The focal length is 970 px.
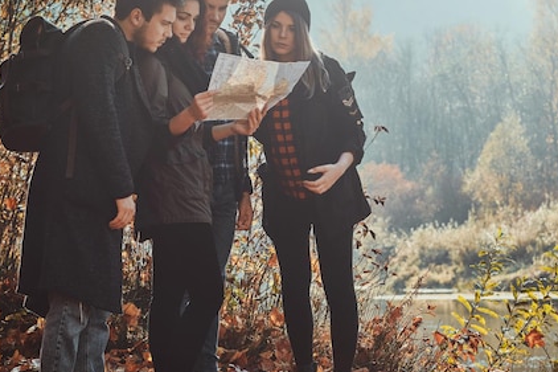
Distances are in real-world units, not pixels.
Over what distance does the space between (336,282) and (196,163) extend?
1001mm

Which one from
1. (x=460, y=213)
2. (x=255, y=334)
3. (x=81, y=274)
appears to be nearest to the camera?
(x=81, y=274)

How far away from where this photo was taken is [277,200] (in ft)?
14.3

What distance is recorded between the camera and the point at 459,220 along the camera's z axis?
121 feet

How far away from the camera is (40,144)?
341 centimetres

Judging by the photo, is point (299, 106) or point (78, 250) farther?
point (299, 106)

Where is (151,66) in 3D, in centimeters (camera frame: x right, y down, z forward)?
(-47, -44, 364)

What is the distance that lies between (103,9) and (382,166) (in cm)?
3762

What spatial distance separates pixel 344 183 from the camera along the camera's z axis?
4319 mm

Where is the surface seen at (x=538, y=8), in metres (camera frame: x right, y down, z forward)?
(9.88, -6.74, 36.62)

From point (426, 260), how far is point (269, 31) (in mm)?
23508

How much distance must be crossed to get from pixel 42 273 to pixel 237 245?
374 cm

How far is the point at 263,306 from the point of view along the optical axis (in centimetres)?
704

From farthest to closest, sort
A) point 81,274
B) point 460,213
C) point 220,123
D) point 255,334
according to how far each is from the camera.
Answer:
point 460,213 → point 255,334 → point 220,123 → point 81,274

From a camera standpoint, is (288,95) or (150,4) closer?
(150,4)

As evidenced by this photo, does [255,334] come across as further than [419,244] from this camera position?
No

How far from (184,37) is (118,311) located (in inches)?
44.0

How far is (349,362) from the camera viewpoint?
4375 mm

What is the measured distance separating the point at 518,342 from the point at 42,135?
413cm

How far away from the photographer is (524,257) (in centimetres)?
2452

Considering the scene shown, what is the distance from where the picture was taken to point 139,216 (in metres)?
3.65

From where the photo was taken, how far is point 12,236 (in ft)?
22.4

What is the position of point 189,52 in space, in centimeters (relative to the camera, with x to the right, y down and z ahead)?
(-36, -54, 400)
